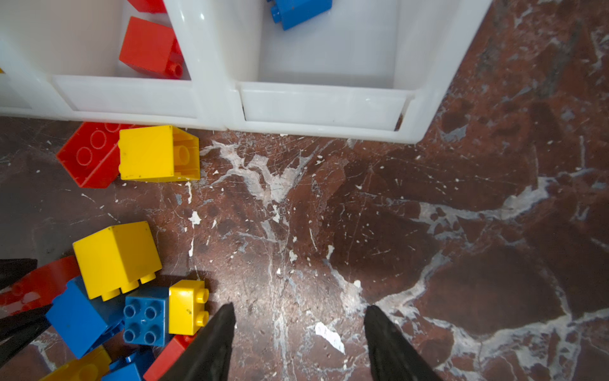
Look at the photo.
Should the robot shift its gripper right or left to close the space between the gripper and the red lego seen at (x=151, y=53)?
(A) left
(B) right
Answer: A
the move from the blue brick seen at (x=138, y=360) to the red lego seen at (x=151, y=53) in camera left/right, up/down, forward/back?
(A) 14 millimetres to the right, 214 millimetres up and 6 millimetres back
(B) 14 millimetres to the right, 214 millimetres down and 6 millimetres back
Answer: A
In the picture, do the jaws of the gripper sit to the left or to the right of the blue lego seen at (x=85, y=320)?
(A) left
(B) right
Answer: B
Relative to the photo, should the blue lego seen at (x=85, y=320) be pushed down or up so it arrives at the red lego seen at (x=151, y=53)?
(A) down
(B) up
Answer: B
